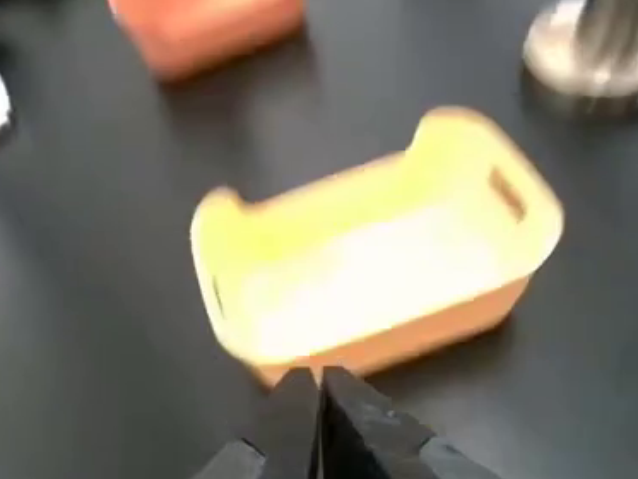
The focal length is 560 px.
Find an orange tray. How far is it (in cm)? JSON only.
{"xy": [183, 11], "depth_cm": 50.4}
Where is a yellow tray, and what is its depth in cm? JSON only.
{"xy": [363, 269], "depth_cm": 31.1}
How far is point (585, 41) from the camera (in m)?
0.346
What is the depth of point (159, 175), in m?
0.404
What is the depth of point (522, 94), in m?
0.380
